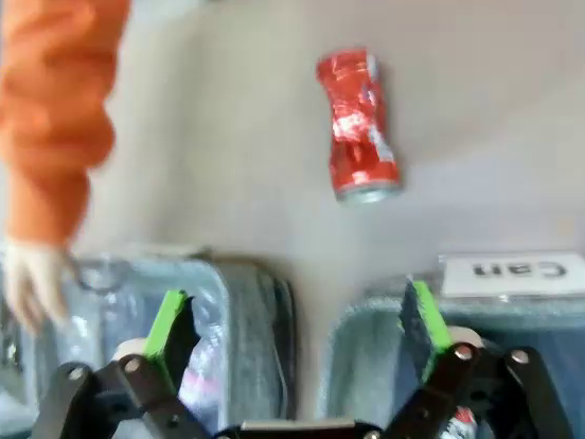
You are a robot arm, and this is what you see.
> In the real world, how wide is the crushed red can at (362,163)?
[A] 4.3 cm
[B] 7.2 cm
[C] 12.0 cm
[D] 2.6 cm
[A] 4.3 cm
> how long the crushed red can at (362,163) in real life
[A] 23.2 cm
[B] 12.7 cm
[B] 12.7 cm
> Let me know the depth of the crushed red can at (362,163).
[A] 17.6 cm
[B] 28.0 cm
[B] 28.0 cm
